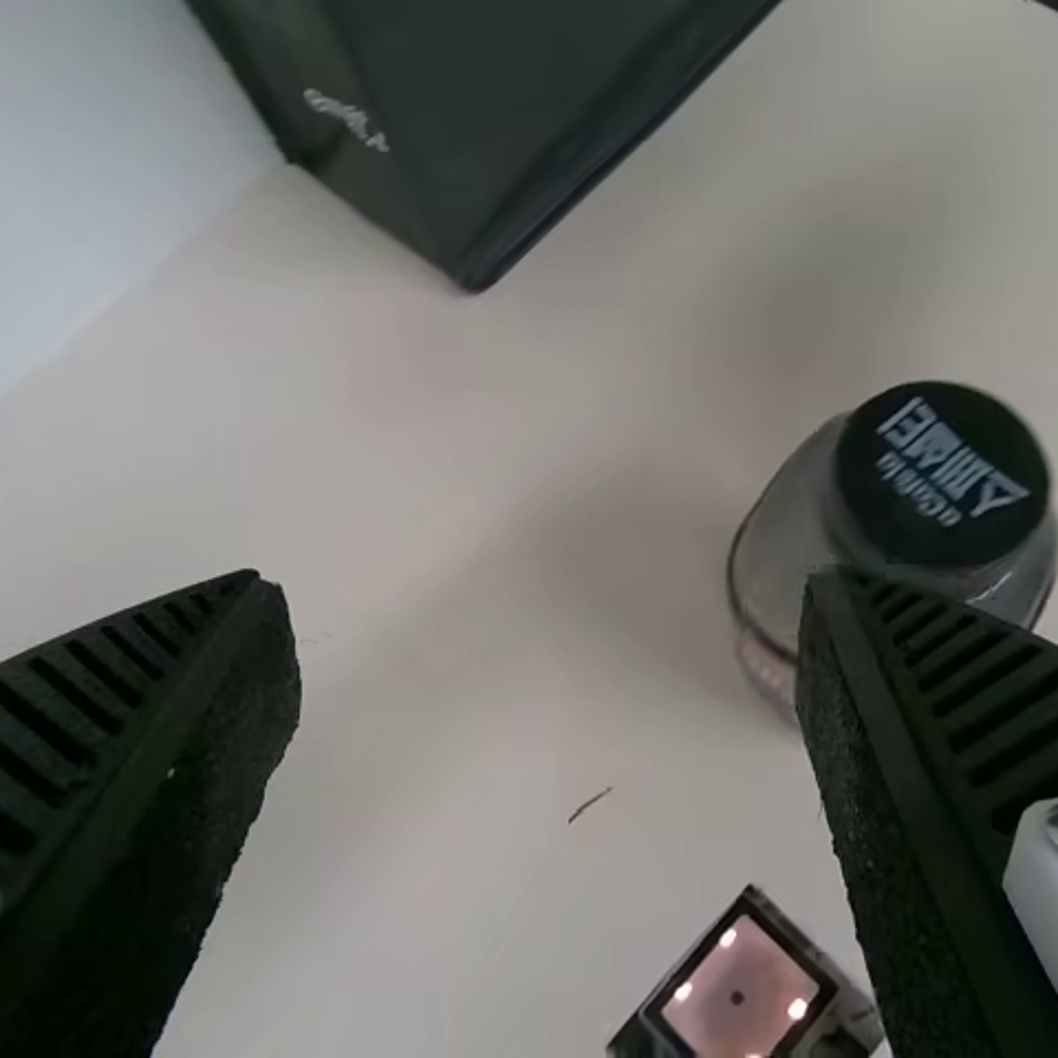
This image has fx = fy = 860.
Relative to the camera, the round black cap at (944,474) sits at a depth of 15.5 cm.
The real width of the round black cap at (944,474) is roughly 3.6 cm.
